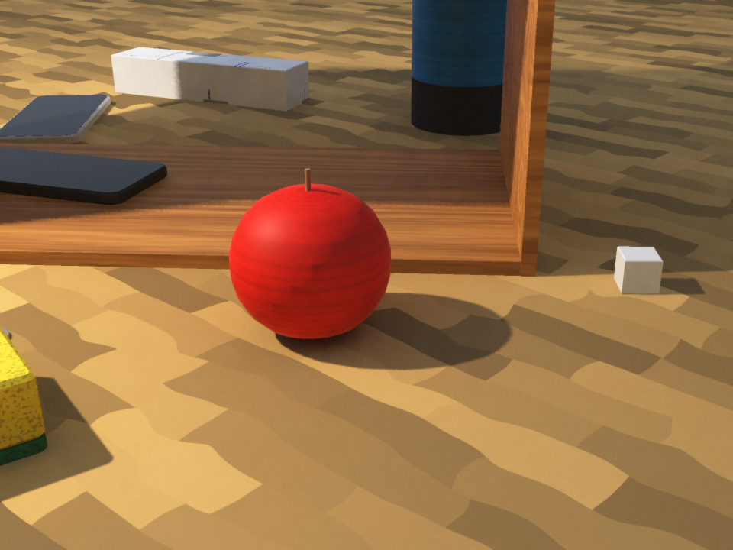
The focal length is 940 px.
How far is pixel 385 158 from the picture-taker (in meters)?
0.683

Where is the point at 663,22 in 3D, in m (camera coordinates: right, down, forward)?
(0.400, -0.341, 1.267)

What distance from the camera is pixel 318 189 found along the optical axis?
430mm

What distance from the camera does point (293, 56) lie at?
3.531 ft

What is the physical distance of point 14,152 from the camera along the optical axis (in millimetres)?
676

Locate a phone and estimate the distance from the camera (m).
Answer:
[54, 119], 0.792 m

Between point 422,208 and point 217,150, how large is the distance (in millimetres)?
196

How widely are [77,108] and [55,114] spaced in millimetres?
27

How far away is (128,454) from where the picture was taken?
362 millimetres

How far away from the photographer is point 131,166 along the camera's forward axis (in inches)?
25.35

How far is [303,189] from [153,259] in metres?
0.133

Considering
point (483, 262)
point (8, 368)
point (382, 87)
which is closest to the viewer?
point (8, 368)

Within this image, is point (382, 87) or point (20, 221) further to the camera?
point (382, 87)

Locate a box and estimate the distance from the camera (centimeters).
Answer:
[212,78], 86.2 centimeters

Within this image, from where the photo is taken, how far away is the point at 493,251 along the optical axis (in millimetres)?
522

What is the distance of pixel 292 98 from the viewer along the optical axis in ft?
2.785

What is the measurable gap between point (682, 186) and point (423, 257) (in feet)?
0.768

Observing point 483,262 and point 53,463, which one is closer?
point 53,463

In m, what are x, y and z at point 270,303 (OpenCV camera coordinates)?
(-0.042, 0.013, 0.414)
